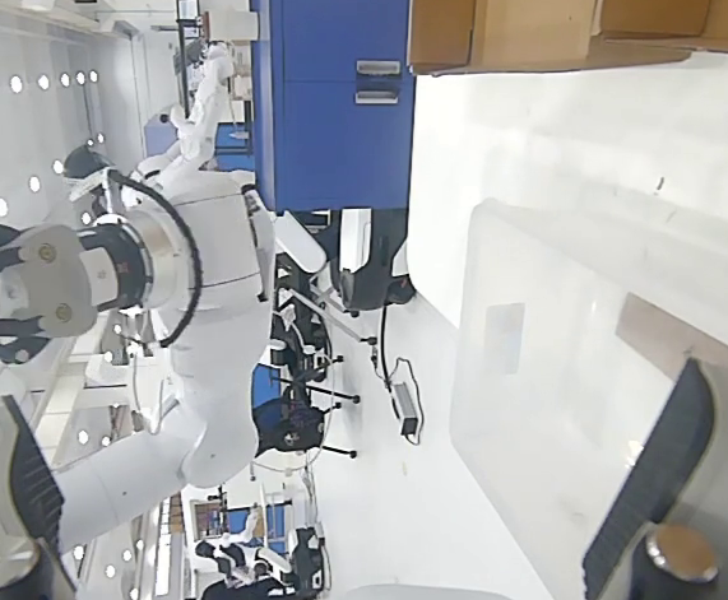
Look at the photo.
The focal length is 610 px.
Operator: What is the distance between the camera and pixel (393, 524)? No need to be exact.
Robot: 313 centimetres
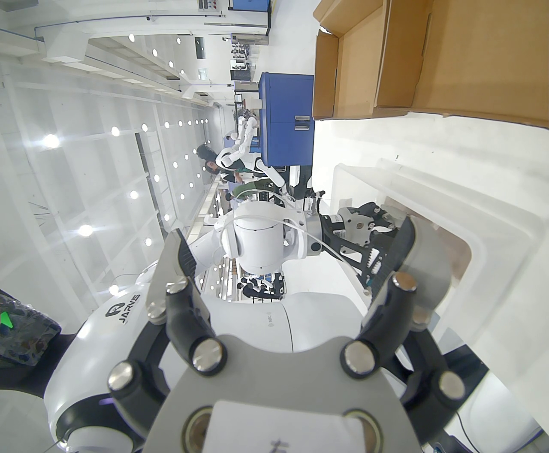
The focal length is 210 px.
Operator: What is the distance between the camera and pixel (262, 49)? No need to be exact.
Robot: 536 centimetres
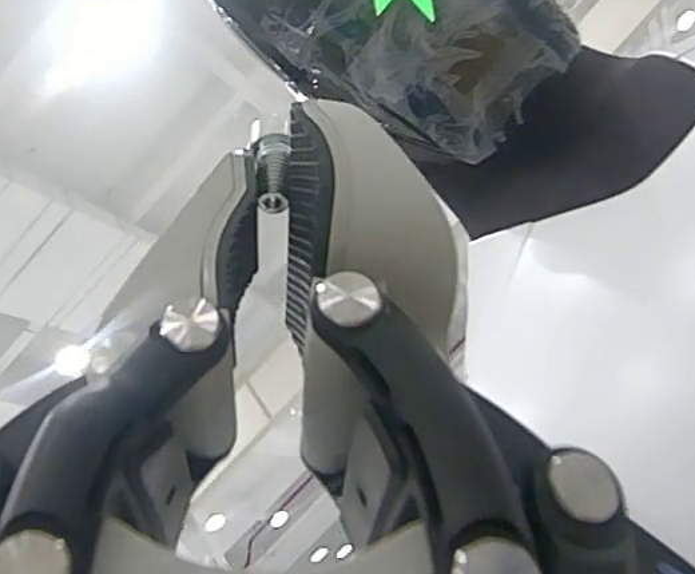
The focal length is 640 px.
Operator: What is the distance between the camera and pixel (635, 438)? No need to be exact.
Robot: 27 centimetres
